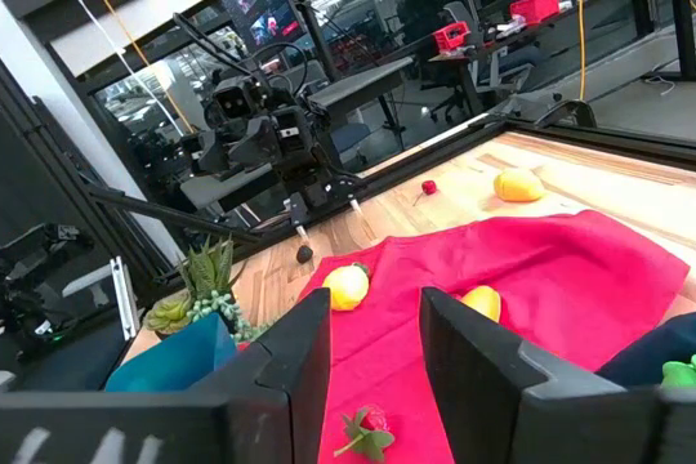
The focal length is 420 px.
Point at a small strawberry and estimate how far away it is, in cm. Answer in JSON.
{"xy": [371, 437], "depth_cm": 27.8}
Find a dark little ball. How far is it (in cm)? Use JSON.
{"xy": [304, 251], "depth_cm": 64.4}
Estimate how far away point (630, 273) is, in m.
0.313
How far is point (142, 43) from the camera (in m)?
3.518
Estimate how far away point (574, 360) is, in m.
0.286
